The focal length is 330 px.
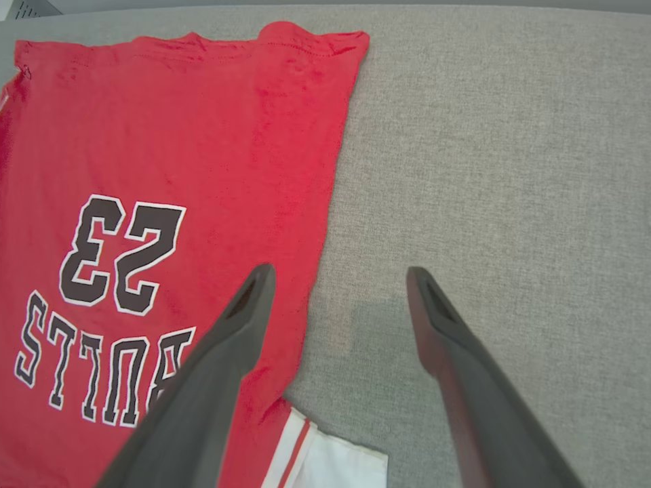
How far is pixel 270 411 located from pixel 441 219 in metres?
0.163

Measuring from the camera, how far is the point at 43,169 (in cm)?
27.3

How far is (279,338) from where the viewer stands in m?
0.213

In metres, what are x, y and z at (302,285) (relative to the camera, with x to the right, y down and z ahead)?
(-0.015, 0.027, 0.216)

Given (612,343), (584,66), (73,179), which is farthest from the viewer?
(73,179)

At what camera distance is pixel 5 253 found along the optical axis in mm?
263

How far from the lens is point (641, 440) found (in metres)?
0.176

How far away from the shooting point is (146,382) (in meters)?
0.224

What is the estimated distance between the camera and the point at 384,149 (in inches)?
9.02

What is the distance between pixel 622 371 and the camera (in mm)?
183

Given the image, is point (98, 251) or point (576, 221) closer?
point (576, 221)

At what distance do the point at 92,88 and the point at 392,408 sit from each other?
35.3 centimetres

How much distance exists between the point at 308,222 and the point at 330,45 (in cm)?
14.4

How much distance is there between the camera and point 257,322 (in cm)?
8.2

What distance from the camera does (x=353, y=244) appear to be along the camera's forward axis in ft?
0.716

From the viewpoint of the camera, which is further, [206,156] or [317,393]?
[206,156]

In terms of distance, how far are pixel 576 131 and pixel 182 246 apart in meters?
0.278

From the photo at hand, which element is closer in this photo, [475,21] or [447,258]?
[447,258]

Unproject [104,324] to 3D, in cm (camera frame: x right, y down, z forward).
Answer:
(-15.9, 5.8, 23.6)

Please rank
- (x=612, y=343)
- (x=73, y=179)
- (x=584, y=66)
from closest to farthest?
(x=612, y=343) < (x=584, y=66) < (x=73, y=179)

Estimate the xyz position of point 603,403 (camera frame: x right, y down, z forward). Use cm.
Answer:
(15.7, 9.1, 18.2)

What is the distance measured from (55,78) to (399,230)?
1.127 feet

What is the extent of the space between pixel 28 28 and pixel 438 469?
547mm
